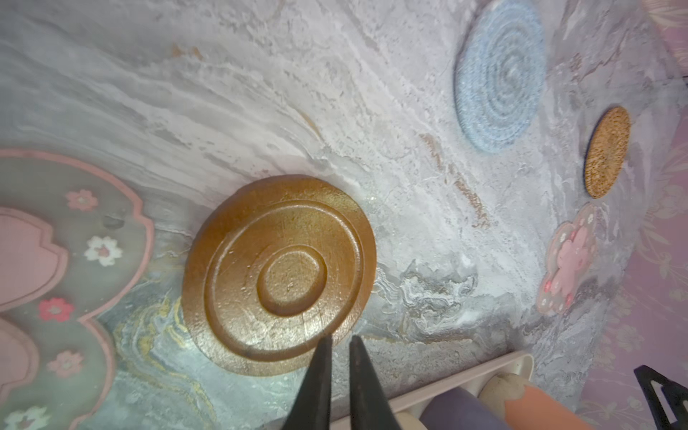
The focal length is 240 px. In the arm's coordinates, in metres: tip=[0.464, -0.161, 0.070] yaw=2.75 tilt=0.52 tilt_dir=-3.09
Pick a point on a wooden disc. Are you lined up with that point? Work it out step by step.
Wooden disc: pixel (280, 272)
Where the gripper would land: (295, 281)
Offset right in the picture ≈ -0.008 m
Offset up in the picture ≈ 0.007 m
Picture right, in the arm's axes = (cos(yaw), sin(yaw)) = (cos(2.75), sin(2.75)) = (-0.924, 0.382)
Picture up, in the arm's axes = (-sin(yaw), cos(yaw)) = (-0.382, -0.924)
Move = offset right × picture right + offset up × picture up = -0.008 × (-0.924, 0.382) + 0.007 × (-0.382, -0.924) = (0.005, -0.010) m
Target = tip + move = (0.464, -0.161) + (0.005, -0.010) = (0.469, -0.171) m
Distance to move = √(0.005² + (-0.010)²) = 0.011 m
Lined up (within 0.02 m)? 0.011 < 0.02, so yes
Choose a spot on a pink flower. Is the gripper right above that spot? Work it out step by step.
Pink flower: pixel (56, 309)
Where the gripper would land: (295, 281)
Offset right in the picture ≈ -0.098 m
Offset up in the picture ≈ 0.012 m, after correcting for the viewing angle (in raw pixels, the point is below the landing spot)
Picture right, in the arm's axes = (cos(yaw), sin(yaw)) = (cos(2.75), sin(2.75)) = (-0.924, 0.382)
Picture up, in the arm's axes = (-sin(yaw), cos(yaw)) = (-0.382, -0.924)
Move = offset right × picture right + offset up × picture up = -0.098 × (-0.924, 0.382) + 0.012 × (-0.382, -0.924) = (0.086, -0.049) m
Target = tip + move = (0.464, -0.161) + (0.086, -0.049) = (0.550, -0.210) m
Distance to move = √(0.086² + (-0.049)²) = 0.099 m
Lined up (within 0.02 m)? 0.099 ≥ 0.02, so no
